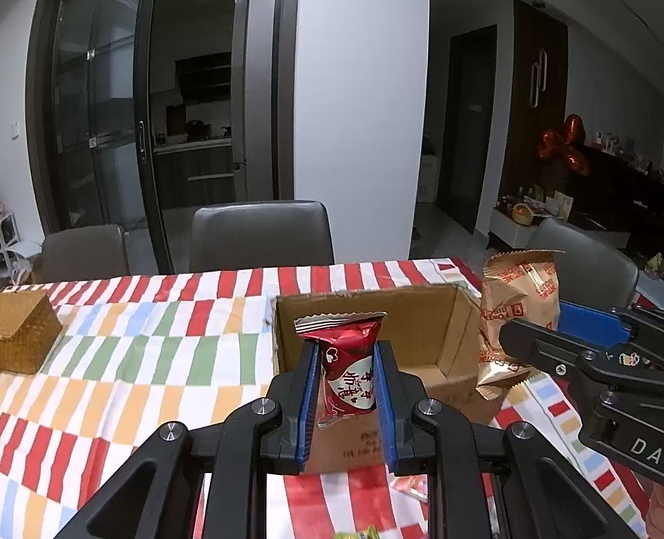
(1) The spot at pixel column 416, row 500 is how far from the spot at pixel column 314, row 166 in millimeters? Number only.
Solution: 1298
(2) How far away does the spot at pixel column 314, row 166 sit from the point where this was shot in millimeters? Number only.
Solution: 1325
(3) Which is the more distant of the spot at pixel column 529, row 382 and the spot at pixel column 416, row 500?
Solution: spot at pixel column 529, row 382
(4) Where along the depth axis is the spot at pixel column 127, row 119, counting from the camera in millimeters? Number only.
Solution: 1163
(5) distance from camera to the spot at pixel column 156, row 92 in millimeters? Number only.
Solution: 2666
